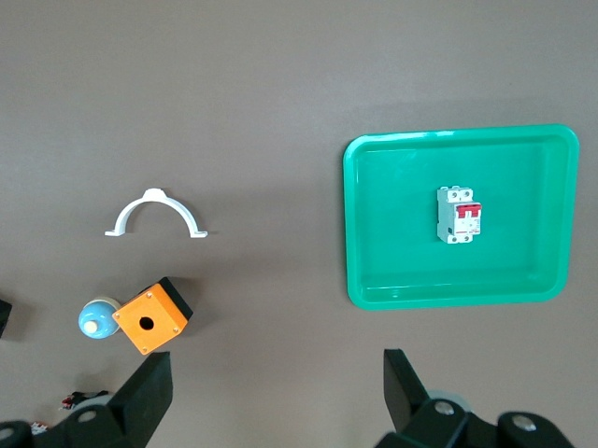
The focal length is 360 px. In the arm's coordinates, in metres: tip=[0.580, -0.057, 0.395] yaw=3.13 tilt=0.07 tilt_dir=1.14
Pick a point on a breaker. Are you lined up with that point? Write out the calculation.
Breaker: pixel (460, 212)
Where the gripper would land: (298, 217)
Error right in the image ~ 0.218 m
Error up in the image ~ 0.017 m
Image right, in the arm's axes = (cos(yaw), sin(yaw)) = (cos(3.13), sin(3.13)) = (-1.000, 0.012)
Image up, in the arm's axes = (-sin(yaw), cos(yaw)) = (-0.012, -1.000)
Move = error right * image right + error up * image up = 0.218 * (-1.000, 0.012) + 0.017 * (-0.012, -1.000) = (-0.218, -0.014) m
New position = tip + move = (0.580, -0.057) + (-0.218, -0.014) = (0.362, -0.071) m
Distance to move = sqrt((-0.218)**2 + (-0.014)**2) = 0.218 m
Lined up (within 0.02 m)? 0.218 >= 0.02, so no
